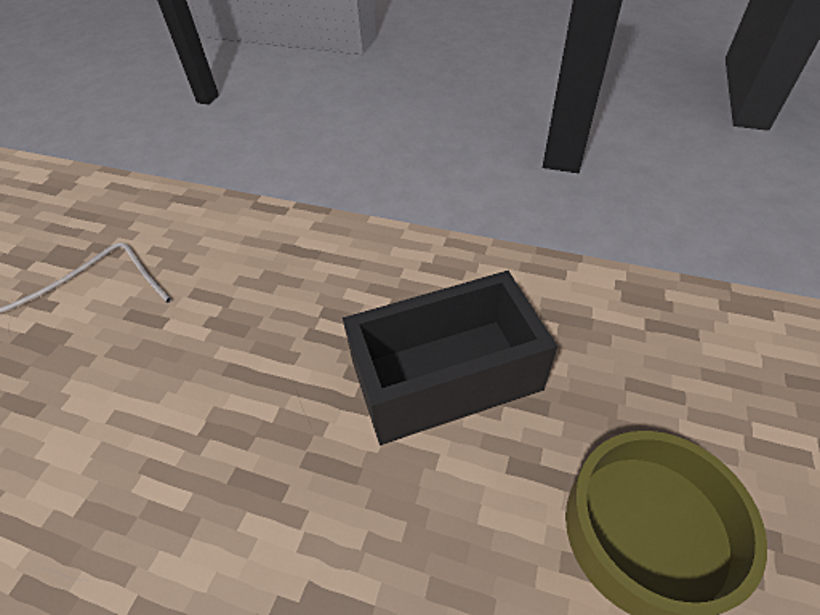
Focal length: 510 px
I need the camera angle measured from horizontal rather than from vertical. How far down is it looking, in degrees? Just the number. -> 50
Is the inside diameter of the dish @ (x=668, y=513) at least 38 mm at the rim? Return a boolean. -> true
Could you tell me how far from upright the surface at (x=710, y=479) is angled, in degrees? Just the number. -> 0
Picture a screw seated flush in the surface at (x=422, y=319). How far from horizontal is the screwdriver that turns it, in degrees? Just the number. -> 0
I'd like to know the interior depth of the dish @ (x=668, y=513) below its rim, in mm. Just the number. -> 24
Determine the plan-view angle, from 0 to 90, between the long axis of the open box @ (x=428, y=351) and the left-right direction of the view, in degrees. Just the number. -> 19
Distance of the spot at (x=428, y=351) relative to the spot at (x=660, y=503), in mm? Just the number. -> 148
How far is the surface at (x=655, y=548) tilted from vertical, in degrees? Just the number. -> 90
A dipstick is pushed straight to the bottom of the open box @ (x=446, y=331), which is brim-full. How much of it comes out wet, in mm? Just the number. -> 38
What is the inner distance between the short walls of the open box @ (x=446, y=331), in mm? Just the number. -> 87
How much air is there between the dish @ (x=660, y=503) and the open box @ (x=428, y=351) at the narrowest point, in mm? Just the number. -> 49
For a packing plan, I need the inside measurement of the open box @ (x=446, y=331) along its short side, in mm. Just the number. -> 44
